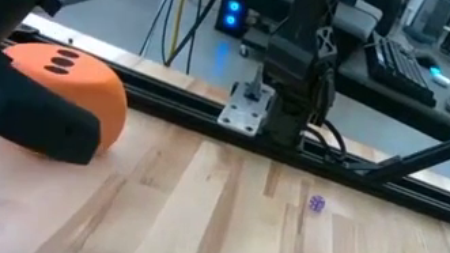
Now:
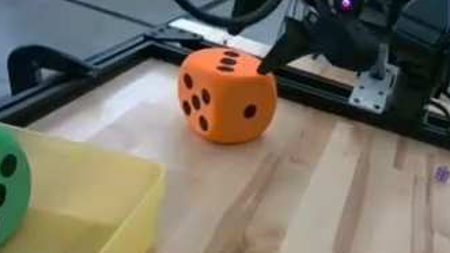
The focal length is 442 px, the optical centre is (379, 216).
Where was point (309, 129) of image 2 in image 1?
[168, 148]
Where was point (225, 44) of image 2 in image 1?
[69, 43]
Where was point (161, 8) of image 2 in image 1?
out of view
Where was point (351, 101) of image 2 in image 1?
[220, 120]
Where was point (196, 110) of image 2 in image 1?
hidden
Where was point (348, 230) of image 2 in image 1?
out of view
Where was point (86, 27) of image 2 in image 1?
out of view
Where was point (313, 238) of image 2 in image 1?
out of view
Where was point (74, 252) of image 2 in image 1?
out of view
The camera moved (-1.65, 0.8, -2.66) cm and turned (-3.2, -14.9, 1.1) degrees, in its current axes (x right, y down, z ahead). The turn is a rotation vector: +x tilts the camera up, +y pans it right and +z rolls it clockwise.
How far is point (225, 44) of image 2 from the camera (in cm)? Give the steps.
In image 1: (69, 43)
Lens distortion: too large to triangulate
Estimated depth ≈ 68.0 cm
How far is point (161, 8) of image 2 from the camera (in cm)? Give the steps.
In image 1: out of view, so can't triangulate
Estimated depth ≈ 311.1 cm
